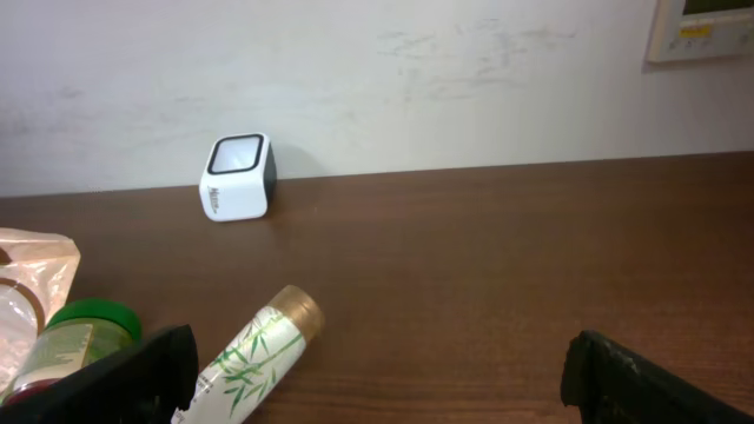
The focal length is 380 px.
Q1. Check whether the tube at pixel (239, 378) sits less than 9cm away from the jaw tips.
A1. no

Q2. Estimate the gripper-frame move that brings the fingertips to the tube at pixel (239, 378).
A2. left 9.2cm / down 14.1cm / forward 11.7cm

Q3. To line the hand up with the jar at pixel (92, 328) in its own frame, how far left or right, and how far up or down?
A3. left 20.9cm / down 12.4cm

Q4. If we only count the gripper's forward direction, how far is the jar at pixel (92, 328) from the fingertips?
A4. 14.6cm

